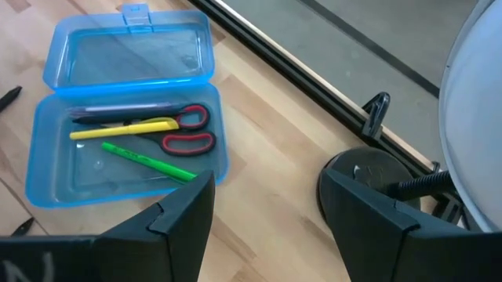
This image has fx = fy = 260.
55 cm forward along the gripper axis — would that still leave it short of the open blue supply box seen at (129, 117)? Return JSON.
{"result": false}
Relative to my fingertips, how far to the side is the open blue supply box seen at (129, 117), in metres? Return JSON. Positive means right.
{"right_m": -0.172}
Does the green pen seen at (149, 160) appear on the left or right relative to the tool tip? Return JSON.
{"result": "left"}
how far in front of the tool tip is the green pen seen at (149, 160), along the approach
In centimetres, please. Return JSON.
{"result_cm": 19.3}
